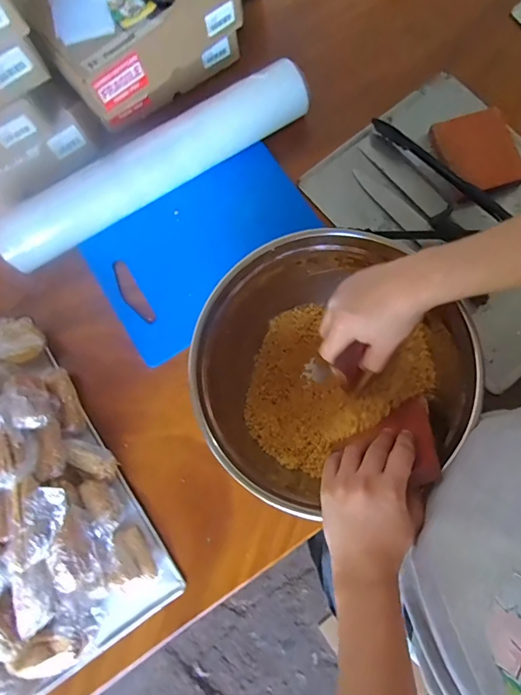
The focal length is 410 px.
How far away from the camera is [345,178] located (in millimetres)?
658

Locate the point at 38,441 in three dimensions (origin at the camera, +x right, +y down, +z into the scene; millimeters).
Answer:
(-277, 118, 543)

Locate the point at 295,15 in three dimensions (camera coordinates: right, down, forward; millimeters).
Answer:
(67, -615, 758)

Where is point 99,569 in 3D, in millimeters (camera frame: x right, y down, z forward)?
(-199, 277, 535)

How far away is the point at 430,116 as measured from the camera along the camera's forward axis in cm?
68.6

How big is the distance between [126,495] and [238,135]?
1.860 ft

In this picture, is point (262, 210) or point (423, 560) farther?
point (262, 210)

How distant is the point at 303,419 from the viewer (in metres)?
0.562

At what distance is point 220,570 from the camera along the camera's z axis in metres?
0.565

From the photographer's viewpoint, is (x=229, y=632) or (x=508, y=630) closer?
(x=508, y=630)

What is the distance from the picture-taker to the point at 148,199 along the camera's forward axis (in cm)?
65.5

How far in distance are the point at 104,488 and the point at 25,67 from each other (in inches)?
21.45

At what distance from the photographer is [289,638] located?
1.216 meters

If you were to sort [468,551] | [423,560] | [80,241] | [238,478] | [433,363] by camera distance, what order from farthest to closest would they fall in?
[80,241], [433,363], [238,478], [423,560], [468,551]

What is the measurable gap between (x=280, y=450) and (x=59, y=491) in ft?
0.870

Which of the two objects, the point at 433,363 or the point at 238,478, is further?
the point at 433,363

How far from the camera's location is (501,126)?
64.7 cm

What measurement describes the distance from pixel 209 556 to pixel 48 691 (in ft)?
0.809

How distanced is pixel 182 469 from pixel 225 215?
0.396 metres

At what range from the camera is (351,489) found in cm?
36.8

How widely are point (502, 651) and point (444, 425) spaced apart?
28.3 cm

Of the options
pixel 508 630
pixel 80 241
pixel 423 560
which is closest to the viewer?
pixel 508 630

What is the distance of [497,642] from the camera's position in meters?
0.244
